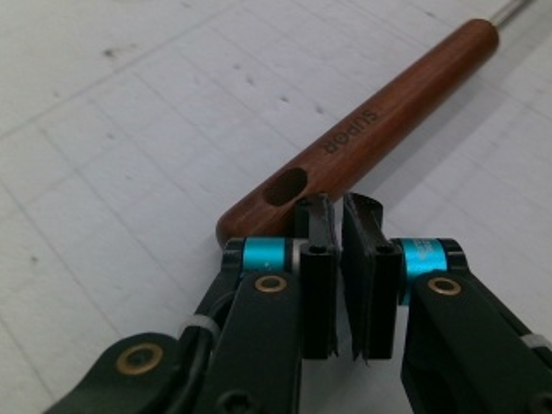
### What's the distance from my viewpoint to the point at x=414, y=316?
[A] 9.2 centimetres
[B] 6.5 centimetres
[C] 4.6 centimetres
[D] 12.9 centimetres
B

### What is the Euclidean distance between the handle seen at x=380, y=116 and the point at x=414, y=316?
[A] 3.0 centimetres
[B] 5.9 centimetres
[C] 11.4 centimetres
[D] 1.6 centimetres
B

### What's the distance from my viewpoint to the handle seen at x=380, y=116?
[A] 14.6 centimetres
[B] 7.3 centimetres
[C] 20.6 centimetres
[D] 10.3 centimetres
D

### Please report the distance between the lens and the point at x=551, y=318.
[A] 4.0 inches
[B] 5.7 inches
A

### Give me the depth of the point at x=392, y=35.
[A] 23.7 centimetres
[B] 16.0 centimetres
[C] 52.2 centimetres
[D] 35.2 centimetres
B

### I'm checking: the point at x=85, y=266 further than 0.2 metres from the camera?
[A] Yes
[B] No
B

